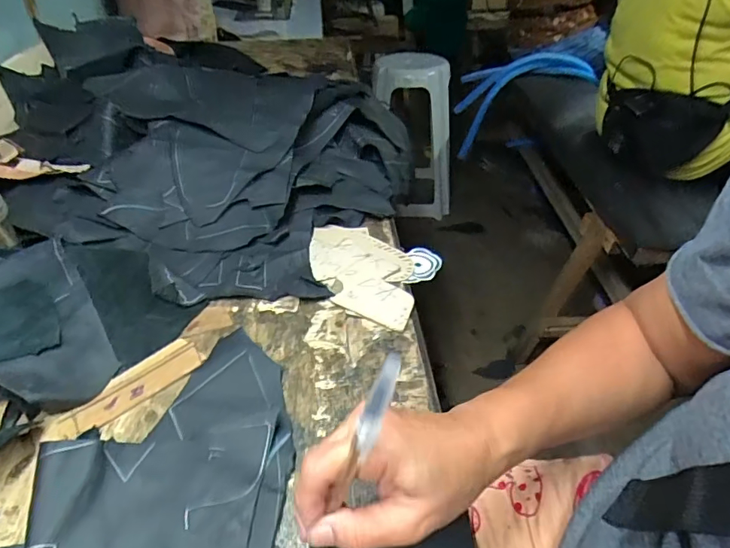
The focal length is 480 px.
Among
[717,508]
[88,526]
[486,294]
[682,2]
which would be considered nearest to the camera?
[717,508]

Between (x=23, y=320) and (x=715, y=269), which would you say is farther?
(x=23, y=320)

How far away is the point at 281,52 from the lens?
3.924ft

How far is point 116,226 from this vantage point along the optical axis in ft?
1.811

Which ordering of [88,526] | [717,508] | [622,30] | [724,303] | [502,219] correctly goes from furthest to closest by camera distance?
[502,219] > [622,30] > [88,526] > [724,303] > [717,508]

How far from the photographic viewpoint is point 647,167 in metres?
1.058

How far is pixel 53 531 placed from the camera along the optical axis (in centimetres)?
29.6

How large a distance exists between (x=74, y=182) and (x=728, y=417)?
662 millimetres

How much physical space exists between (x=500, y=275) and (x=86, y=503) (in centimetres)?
147.4

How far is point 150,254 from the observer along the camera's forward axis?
50.9cm

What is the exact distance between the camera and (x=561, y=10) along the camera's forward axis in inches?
64.95

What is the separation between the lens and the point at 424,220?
6.244 ft

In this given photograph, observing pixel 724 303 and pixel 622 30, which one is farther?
pixel 622 30

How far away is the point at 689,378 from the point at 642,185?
875mm

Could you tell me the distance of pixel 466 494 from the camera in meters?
0.254

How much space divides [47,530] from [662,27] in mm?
1199

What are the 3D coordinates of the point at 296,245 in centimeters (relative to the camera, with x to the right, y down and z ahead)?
(-7.7, -3.3, 54.2)

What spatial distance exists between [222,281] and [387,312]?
0.580 ft

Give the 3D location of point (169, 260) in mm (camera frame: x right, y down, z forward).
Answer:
(-210, -15, 517)

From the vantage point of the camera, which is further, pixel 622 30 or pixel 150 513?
pixel 622 30

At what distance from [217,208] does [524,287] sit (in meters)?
1.220

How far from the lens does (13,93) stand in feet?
2.374

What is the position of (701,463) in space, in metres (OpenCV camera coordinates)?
(0.162, 0.091, 0.231)
